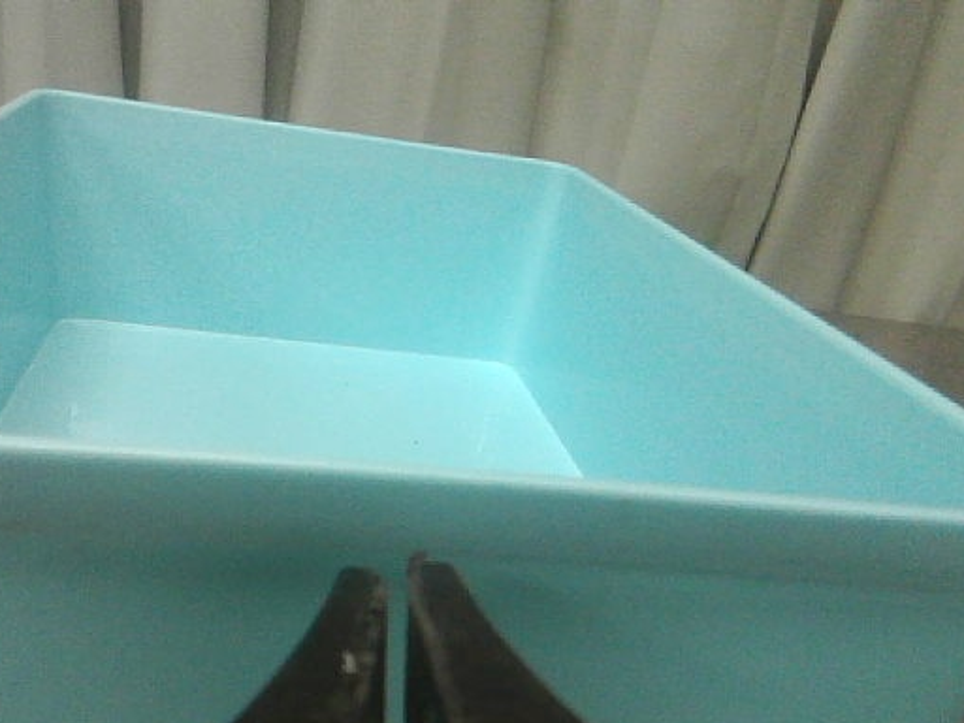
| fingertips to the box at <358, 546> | left by 0.5 cm / up by 0.3 cm / forward by 2.8 cm |
